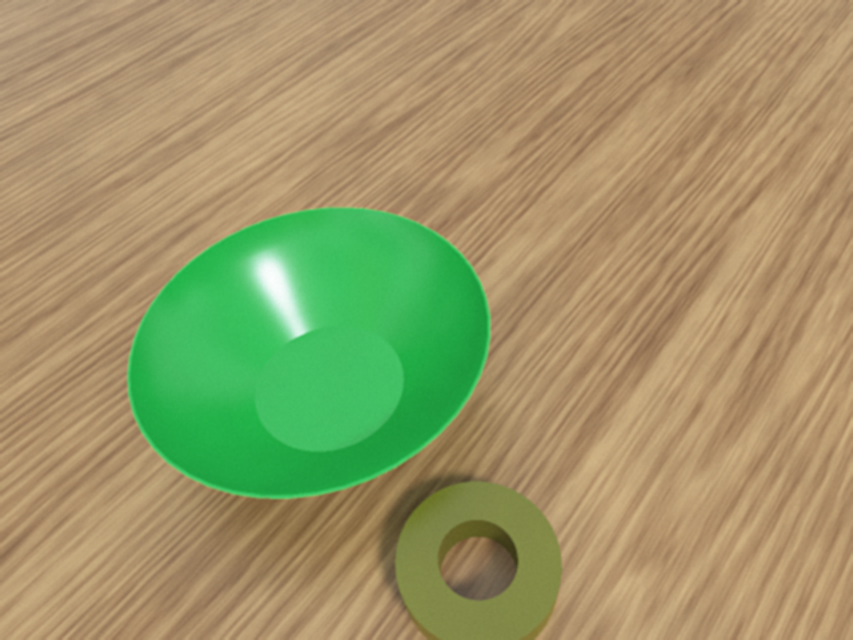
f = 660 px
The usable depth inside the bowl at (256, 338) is 0.047 meters.
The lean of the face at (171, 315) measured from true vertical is 35 degrees.
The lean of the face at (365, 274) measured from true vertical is 46 degrees.
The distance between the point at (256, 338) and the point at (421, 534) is 0.146 meters.
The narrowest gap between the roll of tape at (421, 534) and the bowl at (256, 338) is 0.021 meters.
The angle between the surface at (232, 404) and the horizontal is 41 degrees.
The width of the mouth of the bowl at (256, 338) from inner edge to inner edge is 0.165 meters.
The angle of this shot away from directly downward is 40 degrees.
